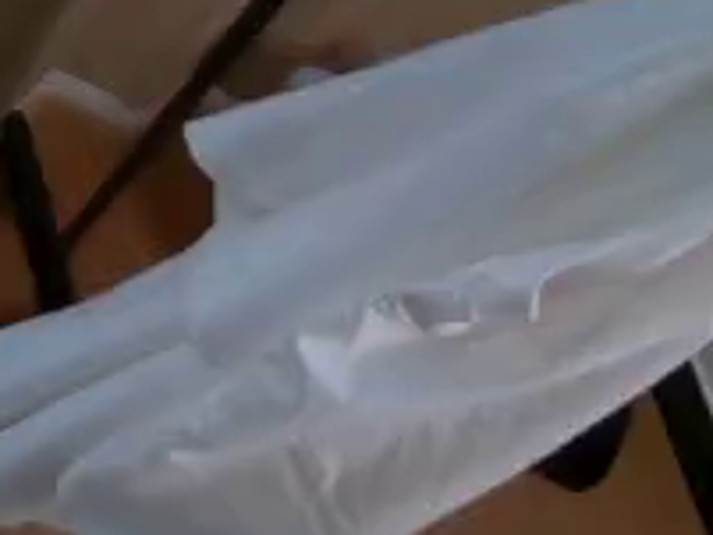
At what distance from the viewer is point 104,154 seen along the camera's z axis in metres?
1.568

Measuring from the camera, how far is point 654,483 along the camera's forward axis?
1.924m

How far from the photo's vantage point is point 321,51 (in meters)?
1.672

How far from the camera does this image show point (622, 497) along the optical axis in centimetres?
187.2

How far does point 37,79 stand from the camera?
1.399 metres

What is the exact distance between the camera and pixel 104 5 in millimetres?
1404

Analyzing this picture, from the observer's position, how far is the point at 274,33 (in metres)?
1.559

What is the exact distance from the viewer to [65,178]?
4.995ft
